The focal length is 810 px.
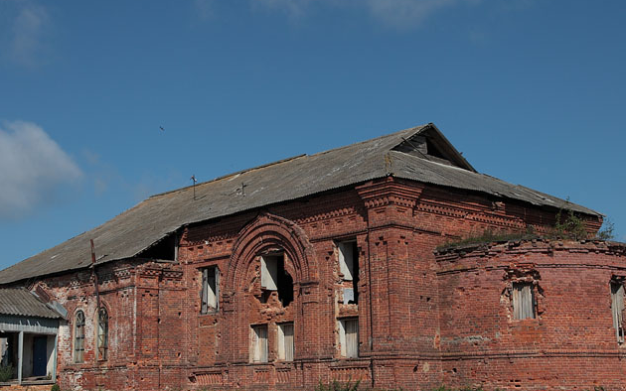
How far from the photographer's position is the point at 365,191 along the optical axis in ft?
66.1

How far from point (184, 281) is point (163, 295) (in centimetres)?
78

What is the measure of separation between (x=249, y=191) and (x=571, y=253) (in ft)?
35.4

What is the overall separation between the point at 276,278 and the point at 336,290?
2877 mm

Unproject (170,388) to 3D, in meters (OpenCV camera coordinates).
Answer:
(-4.31, 5.85, 24.26)

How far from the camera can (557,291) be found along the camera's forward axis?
1894 centimetres

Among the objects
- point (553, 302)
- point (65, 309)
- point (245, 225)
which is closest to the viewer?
point (553, 302)

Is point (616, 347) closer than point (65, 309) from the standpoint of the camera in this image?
Yes

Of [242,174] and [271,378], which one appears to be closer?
[271,378]

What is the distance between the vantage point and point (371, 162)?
71.9ft

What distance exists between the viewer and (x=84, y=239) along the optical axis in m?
32.1

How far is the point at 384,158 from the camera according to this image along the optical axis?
21600mm

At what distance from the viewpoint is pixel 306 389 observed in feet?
68.7

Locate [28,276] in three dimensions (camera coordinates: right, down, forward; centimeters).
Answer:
(-1034, 294, 2910)

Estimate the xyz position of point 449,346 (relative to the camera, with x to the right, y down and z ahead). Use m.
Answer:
(3.35, 3.72, 19.83)

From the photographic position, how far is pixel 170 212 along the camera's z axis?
29.5 meters

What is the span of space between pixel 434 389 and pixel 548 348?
9.26ft

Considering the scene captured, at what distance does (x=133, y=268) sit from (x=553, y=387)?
41.6 ft

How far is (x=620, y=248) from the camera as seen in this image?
19.7 m

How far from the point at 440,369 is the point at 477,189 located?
16.3ft

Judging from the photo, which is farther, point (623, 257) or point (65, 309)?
point (65, 309)

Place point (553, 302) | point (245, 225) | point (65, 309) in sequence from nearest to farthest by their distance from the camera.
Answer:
point (553, 302) < point (245, 225) < point (65, 309)

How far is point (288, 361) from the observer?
71.5 feet
